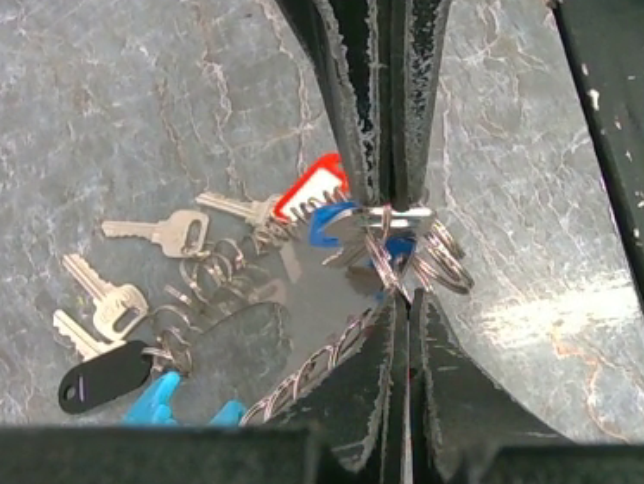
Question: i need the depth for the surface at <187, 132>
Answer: The surface at <187, 132> sits about 35.1 cm away.

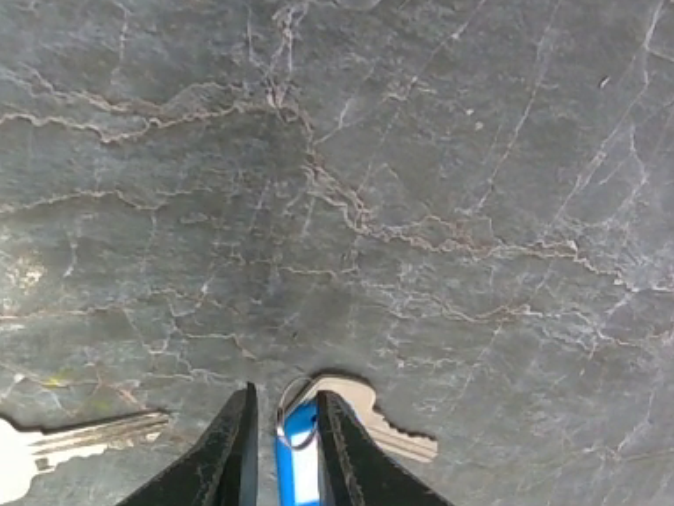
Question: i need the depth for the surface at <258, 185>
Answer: The surface at <258, 185> sits about 13.5 cm away.

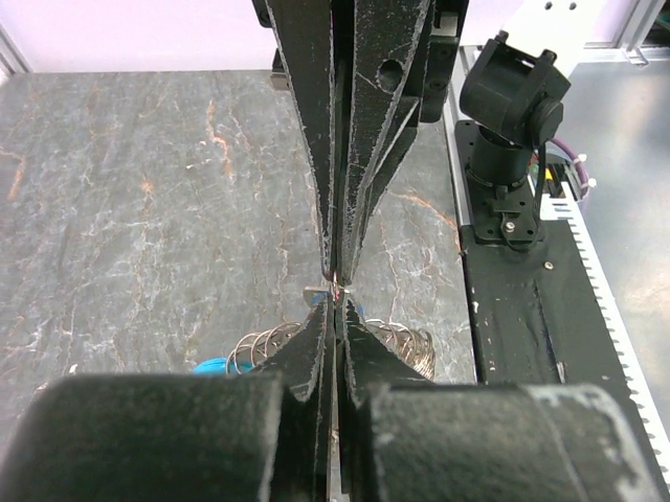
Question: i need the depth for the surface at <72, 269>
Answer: The surface at <72, 269> sits about 42.5 cm away.

